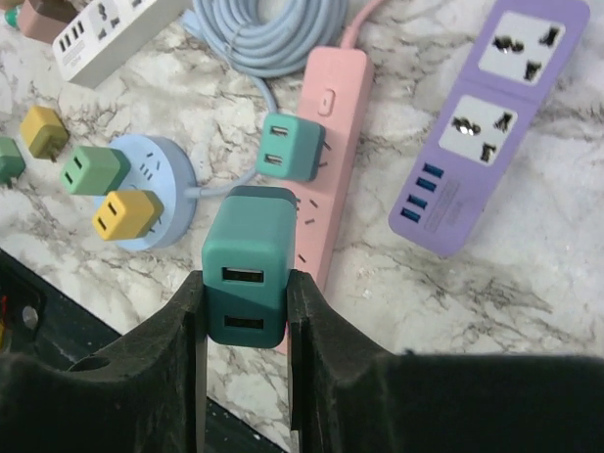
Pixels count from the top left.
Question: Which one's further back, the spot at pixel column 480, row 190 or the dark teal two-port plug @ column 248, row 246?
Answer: spot at pixel column 480, row 190

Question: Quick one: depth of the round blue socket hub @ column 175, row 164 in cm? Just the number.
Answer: 36.6

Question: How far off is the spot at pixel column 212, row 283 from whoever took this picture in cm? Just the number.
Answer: 12.5

